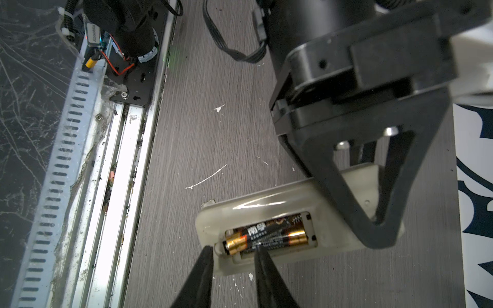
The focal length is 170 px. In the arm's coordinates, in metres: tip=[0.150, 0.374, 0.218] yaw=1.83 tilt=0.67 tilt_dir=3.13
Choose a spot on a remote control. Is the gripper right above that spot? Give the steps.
Remote control: pixel (266, 203)
Going straight down, the gripper lands at: (228, 246)
Error right in the image ≈ 0.023 m
Error up in the image ≈ 0.025 m
Image right, in the arm's axes = (cos(yaw), sin(yaw)) = (cos(1.83), sin(1.83)) = (-0.256, 0.967)
Image up, in the arm's axes = (-sin(yaw), cos(yaw)) = (-0.967, -0.256)
Move = error right · image right + error up · image up = 0.023 · (-0.256, 0.967) + 0.025 · (-0.967, -0.256) = (-0.030, 0.016) m
Target = tip + move = (0.150, 0.374) + (-0.030, 0.016) = (0.120, 0.390) m
Length of the move = √((-0.030)² + 0.016²) = 0.034 m
Lined up (within 0.02 m)? 0.034 ≥ 0.02, so no
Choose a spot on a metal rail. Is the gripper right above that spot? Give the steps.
Metal rail: pixel (127, 149)
Going straight down, the gripper lands at: (228, 246)
Error right in the image ≈ -0.131 m
Error up in the image ≈ 0.094 m
Image right, in the arm's axes = (cos(yaw), sin(yaw)) = (cos(1.83), sin(1.83)) = (-0.256, 0.967)
Image up, in the arm's axes = (-sin(yaw), cos(yaw)) = (-0.967, -0.256)
Move = error right · image right + error up · image up = -0.131 · (-0.256, 0.967) + 0.094 · (-0.967, -0.256) = (-0.057, -0.151) m
Target = tip + move = (0.150, 0.374) + (-0.057, -0.151) = (0.093, 0.223) m
Length of the move = √((-0.057)² + (-0.151)²) = 0.161 m
Lined up (within 0.02 m)? 0.161 ≥ 0.02, so no
